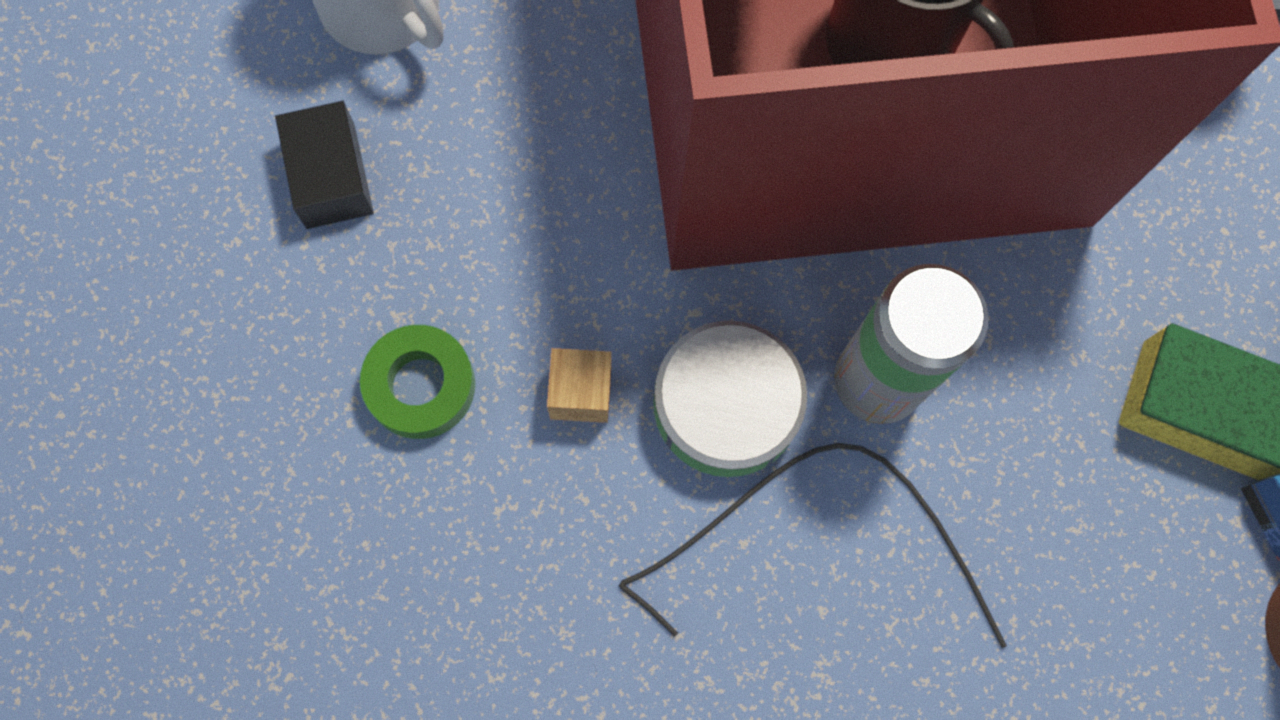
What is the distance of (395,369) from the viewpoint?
2.318ft

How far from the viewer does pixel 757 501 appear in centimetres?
69.8

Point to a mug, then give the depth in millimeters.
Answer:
[906, 28], 687 millimeters

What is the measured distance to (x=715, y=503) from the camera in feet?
2.29

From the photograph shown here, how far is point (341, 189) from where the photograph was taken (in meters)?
0.71

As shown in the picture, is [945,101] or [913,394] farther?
[913,394]

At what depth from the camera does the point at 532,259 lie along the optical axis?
2.407 feet

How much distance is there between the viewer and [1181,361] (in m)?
0.69

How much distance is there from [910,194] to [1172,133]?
0.434 ft

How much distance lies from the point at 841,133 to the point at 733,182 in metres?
0.07

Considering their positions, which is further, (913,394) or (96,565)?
(96,565)

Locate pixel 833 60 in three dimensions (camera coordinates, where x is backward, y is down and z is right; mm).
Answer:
(-767, -188, 121)

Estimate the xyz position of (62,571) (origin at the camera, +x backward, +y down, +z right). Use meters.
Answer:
(-0.680, 0.117, -0.321)

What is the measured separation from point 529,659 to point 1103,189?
41.3 cm

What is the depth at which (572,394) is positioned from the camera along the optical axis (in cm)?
67.8

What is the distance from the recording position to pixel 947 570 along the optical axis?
2.264 ft

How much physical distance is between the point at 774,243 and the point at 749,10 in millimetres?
170
